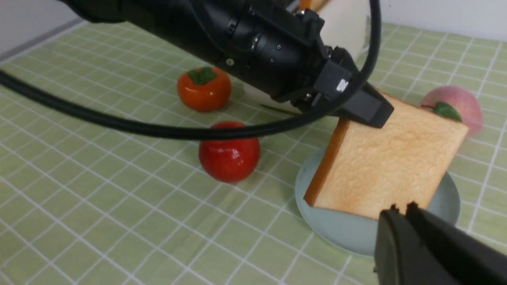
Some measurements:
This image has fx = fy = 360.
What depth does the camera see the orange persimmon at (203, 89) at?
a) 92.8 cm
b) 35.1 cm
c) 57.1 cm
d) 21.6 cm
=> c) 57.1 cm
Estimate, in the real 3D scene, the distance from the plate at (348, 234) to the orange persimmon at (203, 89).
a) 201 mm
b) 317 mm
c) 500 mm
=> b) 317 mm
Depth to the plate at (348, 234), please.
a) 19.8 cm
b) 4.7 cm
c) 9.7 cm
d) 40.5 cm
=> d) 40.5 cm
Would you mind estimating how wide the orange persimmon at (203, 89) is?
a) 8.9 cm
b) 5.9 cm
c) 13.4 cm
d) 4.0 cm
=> a) 8.9 cm
